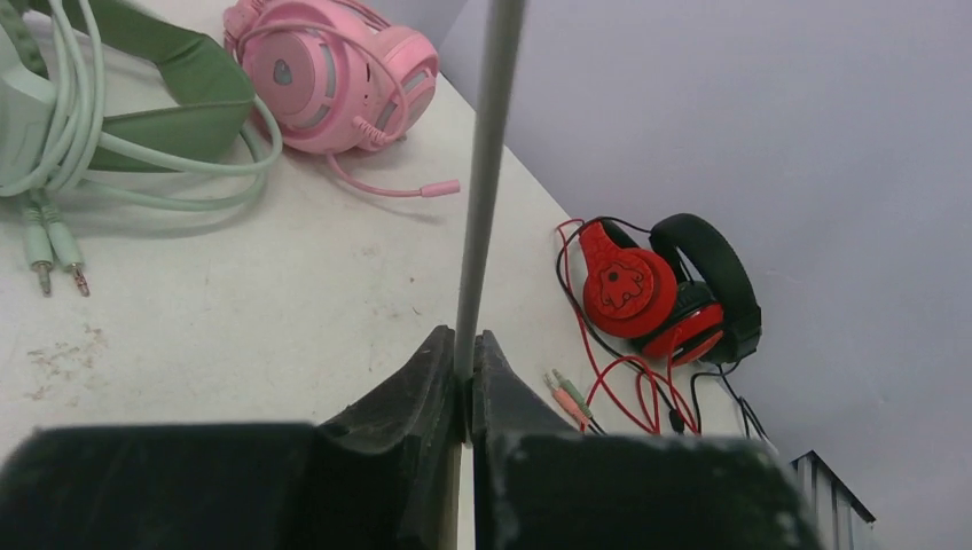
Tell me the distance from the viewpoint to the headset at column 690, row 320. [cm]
Maybe 44.4 cm.
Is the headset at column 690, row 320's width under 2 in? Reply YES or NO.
NO
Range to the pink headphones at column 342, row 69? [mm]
Looks like 326 mm.
